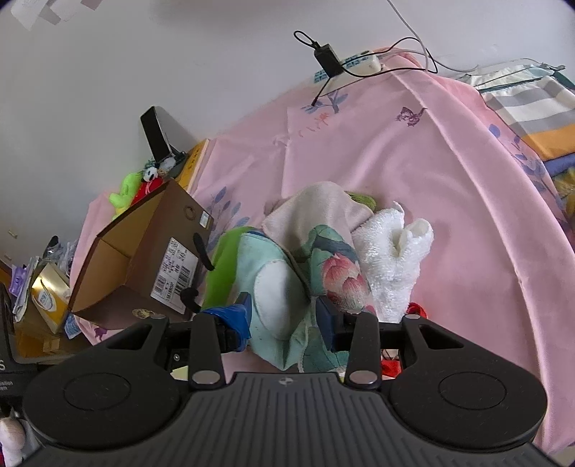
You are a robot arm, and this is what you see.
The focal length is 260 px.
Where along the depth axis is the point at (412, 281), counting from the camera?
(A) 10.7 centimetres
(B) 19.0 centimetres
(C) 33.9 centimetres
B
Which is at less depth: the point at (343, 23) or the point at (446, 269)?
(A) the point at (446, 269)
(B) the point at (343, 23)
A
How much further from the lens than the point at (293, 230) is the point at (231, 7)?
(A) 23.9 centimetres
(B) 10.3 centimetres
(C) 15.7 centimetres
(D) 36.4 centimetres
A
How far do you reckon the point at (446, 269) is from the point at (231, 7)?
(A) 68.2 centimetres
(B) 144.3 centimetres
(C) 32.2 centimetres
(D) 15.2 centimetres
A
For the point at (382, 167) and the point at (103, 58), which is farther from the camera?
(A) the point at (382, 167)
(B) the point at (103, 58)
B
How far is the point at (293, 230) from the point at (412, 281)?
(A) 26.3 centimetres
(B) 10.4 centimetres
(C) 16.5 centimetres
(D) 41.9 centimetres
B
